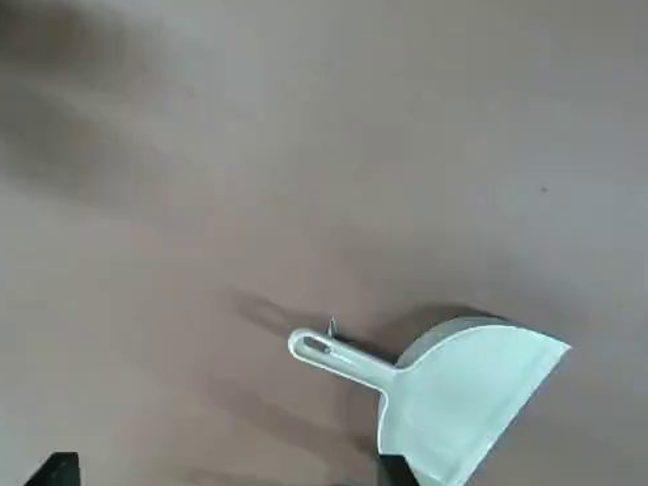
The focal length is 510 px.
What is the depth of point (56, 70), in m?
0.53
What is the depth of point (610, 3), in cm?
46.7
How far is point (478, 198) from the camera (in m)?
0.52
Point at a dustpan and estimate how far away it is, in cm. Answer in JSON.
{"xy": [461, 381], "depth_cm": 56.7}
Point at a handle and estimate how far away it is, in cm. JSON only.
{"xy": [333, 355], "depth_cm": 53.2}
